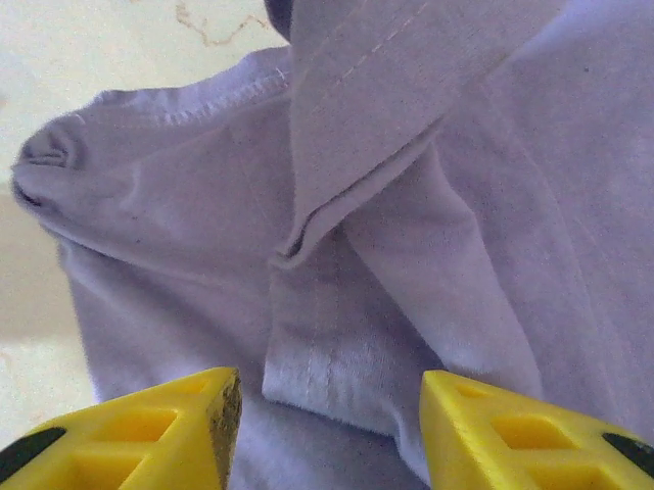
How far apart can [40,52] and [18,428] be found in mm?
181

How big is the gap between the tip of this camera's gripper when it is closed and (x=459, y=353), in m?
0.03

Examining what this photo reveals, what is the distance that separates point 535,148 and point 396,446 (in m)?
0.10

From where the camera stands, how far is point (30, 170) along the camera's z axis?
16.1 cm

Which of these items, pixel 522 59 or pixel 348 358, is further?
pixel 522 59

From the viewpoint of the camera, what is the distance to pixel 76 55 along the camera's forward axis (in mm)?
201

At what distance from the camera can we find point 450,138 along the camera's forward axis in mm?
142

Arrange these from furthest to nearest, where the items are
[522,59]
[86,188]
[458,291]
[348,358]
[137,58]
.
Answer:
[137,58] → [86,188] → [522,59] → [348,358] → [458,291]

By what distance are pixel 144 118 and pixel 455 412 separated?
0.17 metres

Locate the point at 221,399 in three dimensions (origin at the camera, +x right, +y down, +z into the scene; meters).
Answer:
(-0.021, 0.031, 0.081)

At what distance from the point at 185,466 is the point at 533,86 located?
0.501 ft

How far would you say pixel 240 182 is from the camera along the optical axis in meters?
0.16

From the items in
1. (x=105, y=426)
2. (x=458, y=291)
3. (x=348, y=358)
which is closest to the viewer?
(x=105, y=426)

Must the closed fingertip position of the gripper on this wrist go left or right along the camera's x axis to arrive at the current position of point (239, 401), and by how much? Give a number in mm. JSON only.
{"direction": "left", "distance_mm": 22}

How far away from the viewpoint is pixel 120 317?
15.2cm

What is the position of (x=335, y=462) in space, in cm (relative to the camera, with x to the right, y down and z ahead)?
(0.3, 6.6, 12.1)

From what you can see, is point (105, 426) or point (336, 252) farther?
point (336, 252)

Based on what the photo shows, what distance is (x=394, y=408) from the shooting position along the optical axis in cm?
11.4

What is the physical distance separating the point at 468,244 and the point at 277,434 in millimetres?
85

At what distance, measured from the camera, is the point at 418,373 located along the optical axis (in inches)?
4.55

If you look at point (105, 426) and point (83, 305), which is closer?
point (105, 426)

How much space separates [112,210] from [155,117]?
47 mm

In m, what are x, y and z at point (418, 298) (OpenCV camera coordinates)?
(0.024, 0.014, 0.104)

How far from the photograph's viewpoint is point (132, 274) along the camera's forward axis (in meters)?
0.16

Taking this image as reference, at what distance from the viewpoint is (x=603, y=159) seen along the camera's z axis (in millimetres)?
124

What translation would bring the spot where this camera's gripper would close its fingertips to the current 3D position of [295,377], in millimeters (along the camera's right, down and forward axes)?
(-10, 7, 30)

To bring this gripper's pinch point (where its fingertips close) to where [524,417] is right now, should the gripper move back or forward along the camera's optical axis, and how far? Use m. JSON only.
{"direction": "back", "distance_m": 0.023}
